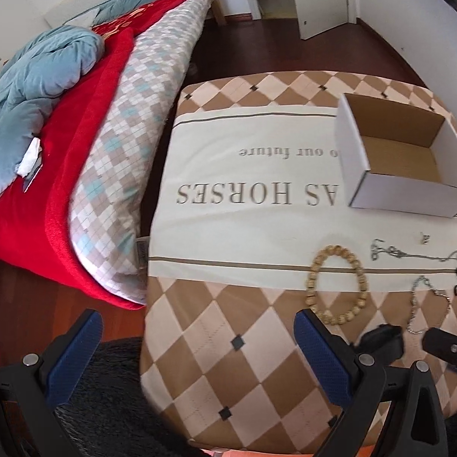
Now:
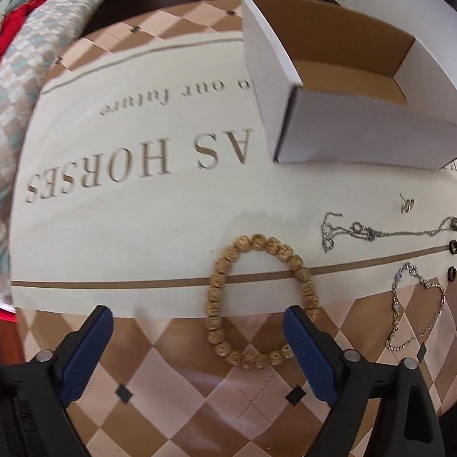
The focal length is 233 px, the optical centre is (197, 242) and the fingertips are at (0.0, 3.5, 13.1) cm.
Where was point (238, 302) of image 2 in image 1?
[324, 283]
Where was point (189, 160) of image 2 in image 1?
[302, 198]
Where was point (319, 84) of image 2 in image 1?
[378, 167]
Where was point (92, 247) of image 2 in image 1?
[237, 240]
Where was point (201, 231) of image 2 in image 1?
[307, 240]
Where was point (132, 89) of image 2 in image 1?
[262, 142]
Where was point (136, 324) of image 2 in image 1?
[261, 291]
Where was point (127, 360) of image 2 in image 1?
[249, 315]
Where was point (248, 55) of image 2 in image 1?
[338, 134]
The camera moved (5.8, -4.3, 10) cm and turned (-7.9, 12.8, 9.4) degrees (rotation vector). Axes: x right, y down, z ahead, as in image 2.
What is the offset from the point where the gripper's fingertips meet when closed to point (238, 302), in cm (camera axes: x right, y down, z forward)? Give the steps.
Same point in image 1: (324, 283)
Lens distortion: large, but it mostly cancels out here
Corrected for the turn = (324, 283) rotated by (7.9, -12.8, -9.4) degrees = (264, 233)
Shift in y = 233 - 302 = -69 px
Pixels from centre = 233 - 242 = -9 px
Depth = (focal length * move down - pixels from centre * move ahead) / shift = (233 * (-4.3) - (-9) * 10) / (-69) = (-1001.9 - (-90)) / (-69) = -911.9 / (-69) = 13.2 cm
Right of the camera ~ 2.4 cm
Down from the camera ~ 3.6 cm
Offset = (right, down, depth) - fingertips = (2.4, 3.6, 13.2) - (0.0, 3.5, 13.1) = (2.4, 0.1, 0.1) cm
Between the fingers? maybe
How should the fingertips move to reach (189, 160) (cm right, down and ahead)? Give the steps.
Same point in image 1: (302, 198)
Lens distortion: too large to triangulate
Estimated depth ~ 15.1 cm
Right of the camera ~ -0.5 cm
Down from the camera ~ -5.5 cm
Offset = (right, down, depth) - fingertips = (-0.5, -5.5, 15.1) - (0.0, 3.5, 13.1) = (-0.5, -9.0, 2.0) cm
Between the fingers? no
